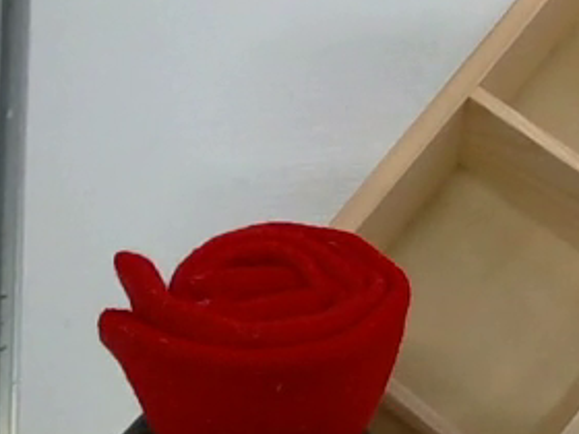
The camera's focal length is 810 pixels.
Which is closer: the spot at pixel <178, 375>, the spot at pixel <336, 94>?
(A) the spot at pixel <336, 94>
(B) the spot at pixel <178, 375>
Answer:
B
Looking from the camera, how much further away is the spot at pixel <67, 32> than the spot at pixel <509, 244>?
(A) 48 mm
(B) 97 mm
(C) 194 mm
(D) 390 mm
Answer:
A
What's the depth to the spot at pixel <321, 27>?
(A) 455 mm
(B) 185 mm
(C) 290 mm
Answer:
C
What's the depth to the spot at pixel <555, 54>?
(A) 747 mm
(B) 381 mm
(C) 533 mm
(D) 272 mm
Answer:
D
